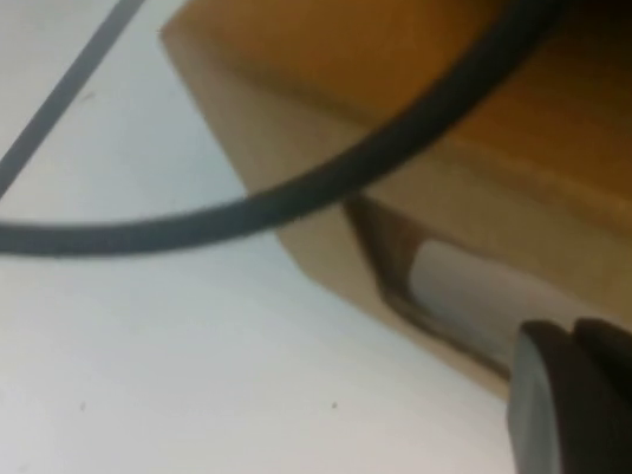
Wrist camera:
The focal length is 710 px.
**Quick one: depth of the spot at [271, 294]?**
18.6 in

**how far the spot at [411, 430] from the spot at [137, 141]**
12.9 in

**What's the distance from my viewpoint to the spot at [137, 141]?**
22.9 in

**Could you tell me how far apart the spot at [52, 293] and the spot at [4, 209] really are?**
4.2 in

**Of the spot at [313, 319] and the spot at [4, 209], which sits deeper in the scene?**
the spot at [4, 209]

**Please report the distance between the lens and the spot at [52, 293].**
20.6 in

